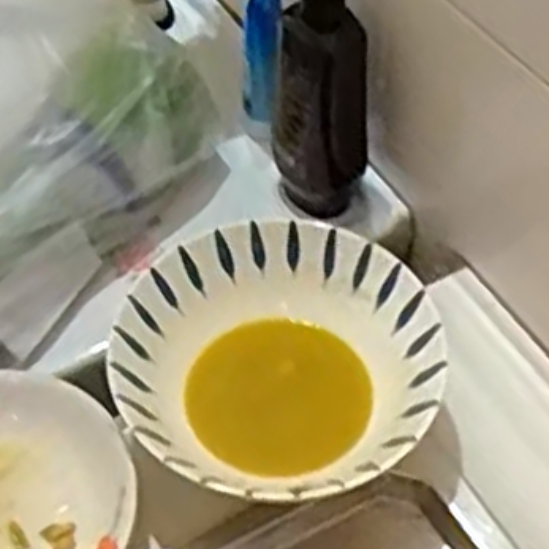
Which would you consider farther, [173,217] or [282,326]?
[173,217]

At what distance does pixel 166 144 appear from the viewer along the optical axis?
80.7 cm

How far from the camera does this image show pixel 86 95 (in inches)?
30.51

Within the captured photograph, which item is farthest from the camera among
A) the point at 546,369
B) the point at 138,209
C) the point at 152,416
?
the point at 138,209

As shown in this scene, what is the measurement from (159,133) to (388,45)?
186mm

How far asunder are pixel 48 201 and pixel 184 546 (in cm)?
26.1

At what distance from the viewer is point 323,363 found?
27.19 inches

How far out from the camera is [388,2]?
2.571 feet

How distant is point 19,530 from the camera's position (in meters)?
0.64

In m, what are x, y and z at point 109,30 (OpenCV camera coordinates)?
(-0.125, -0.186, 0.795)

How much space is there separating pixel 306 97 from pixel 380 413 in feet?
0.78

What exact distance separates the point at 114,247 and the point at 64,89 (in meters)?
0.13

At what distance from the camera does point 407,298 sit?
68.4cm

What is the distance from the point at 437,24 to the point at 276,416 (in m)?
0.32

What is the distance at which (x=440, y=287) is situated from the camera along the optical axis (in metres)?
0.77

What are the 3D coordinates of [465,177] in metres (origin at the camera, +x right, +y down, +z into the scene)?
(0.150, -0.076, 0.839)

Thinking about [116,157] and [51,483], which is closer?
[51,483]

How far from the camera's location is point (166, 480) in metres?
0.66

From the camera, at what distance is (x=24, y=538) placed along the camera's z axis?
0.64 metres

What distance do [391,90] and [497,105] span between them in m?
0.08

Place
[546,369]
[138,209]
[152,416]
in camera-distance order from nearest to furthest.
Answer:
[152,416] → [546,369] → [138,209]

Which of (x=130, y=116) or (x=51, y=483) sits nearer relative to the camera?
(x=51, y=483)

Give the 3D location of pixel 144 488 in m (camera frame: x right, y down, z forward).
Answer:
(-0.079, 0.129, 0.656)
